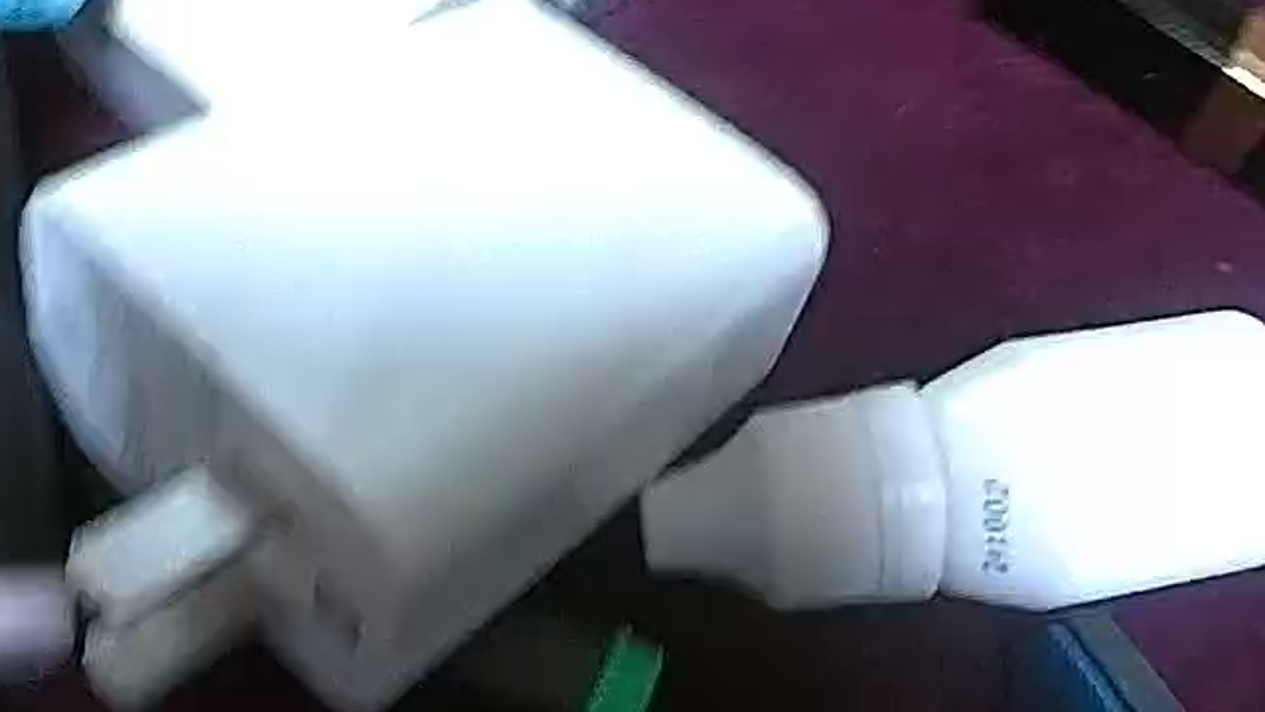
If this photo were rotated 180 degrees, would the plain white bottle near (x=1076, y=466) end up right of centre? No.
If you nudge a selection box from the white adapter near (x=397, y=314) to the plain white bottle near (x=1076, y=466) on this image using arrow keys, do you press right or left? Right.
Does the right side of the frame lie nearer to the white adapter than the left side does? No.
